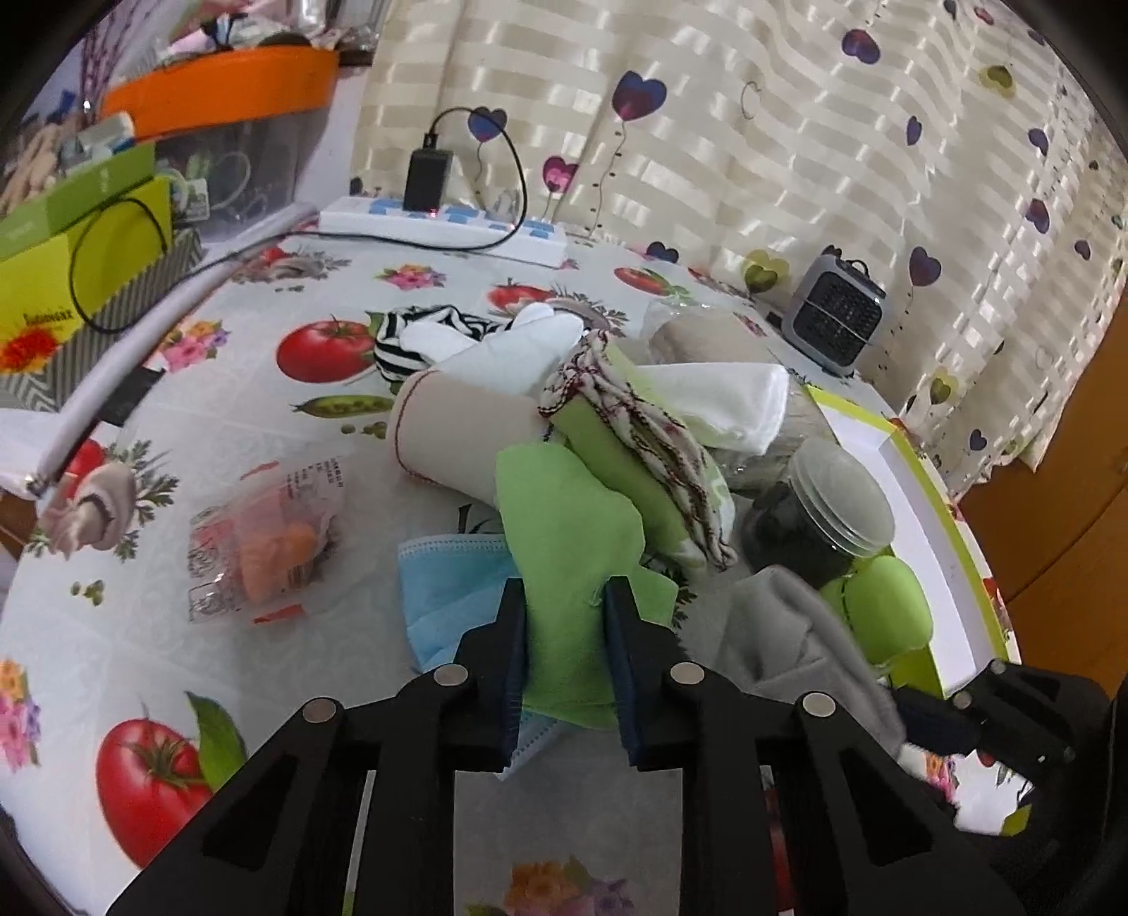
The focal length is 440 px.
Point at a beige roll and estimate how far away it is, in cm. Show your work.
Pixel: (448, 430)
Opposite edges: (445, 485), (481, 388)
Span in the image = √((481 − 445)² + (485 − 388)²) = 103 px
True span ≈ 4.1 cm
Depth = focal length × true span ÷ span in the image = 440 × 4.1 ÷ 103 = 17.5 cm
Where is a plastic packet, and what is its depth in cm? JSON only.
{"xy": [260, 542], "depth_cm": 12.3}
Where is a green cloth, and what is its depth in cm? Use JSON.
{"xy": [573, 533], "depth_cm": 12.8}
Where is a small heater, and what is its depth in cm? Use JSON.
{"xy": [836, 310], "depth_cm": 42.3}
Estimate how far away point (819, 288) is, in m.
0.422
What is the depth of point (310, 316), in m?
0.243
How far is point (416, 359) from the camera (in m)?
0.211
